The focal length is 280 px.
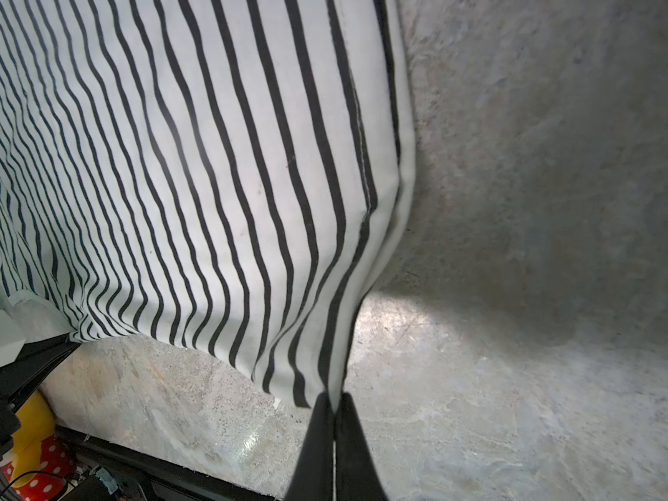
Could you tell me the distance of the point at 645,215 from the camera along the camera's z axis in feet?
0.27

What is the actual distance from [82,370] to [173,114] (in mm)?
357

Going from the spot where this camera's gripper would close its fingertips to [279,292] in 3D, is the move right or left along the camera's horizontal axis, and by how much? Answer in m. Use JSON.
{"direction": "left", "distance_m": 0.027}

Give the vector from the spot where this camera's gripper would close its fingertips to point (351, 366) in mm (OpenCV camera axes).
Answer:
(11, 7, 51)

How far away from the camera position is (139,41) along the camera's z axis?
14.5 centimetres

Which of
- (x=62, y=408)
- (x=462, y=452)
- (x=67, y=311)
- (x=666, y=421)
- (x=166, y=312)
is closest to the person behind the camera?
(x=666, y=421)

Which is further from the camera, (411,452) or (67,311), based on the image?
(67,311)

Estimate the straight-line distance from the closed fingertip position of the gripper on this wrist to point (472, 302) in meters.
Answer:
0.07

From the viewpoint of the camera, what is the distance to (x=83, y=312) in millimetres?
264

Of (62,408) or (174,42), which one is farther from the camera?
(62,408)

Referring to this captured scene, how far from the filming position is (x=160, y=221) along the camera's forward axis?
18.0 cm

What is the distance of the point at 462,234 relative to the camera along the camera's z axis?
10.5cm

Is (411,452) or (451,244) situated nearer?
(451,244)

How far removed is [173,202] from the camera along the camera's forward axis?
0.556 feet

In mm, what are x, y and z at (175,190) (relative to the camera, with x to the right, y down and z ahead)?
(-93, -33, 165)

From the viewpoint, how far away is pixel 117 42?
0.15 meters

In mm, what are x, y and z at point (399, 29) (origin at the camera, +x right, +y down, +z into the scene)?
(23, -71, 96)

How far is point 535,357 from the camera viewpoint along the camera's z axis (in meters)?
0.10

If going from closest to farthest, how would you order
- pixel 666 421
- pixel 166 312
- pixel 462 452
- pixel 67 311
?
pixel 666 421, pixel 462 452, pixel 166 312, pixel 67 311

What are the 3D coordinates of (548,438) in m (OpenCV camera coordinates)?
(0.083, 0.068, 0.110)

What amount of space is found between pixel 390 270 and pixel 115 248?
0.21 meters

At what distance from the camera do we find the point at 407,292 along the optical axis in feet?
0.40

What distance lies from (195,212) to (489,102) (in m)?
0.15

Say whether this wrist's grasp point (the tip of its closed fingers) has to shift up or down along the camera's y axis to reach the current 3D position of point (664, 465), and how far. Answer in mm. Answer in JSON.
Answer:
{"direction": "down", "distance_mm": 18}

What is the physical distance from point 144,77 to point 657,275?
0.23m

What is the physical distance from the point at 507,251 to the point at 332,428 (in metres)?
0.08

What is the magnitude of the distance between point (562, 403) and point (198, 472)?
0.987ft
